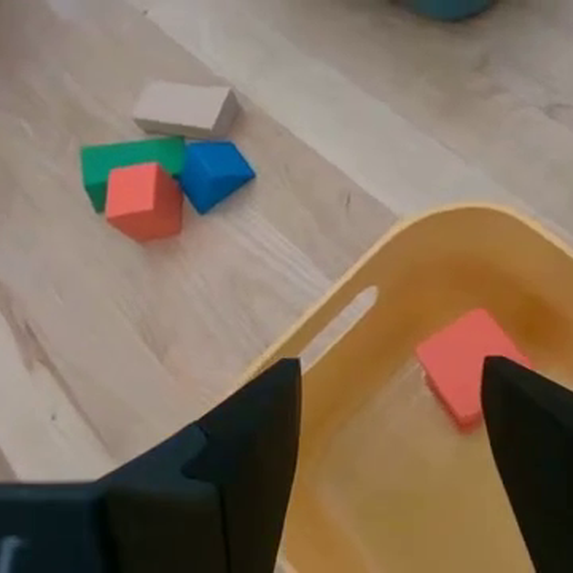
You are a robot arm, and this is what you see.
Would taping a card over the left half of the image leave the red block at <468, 366> mostly uncovered? Yes
If the image is split into two equal columns numbered 0 and 1 from the left, which holds the red block at <468, 366>, column 0 or column 1? Column 1
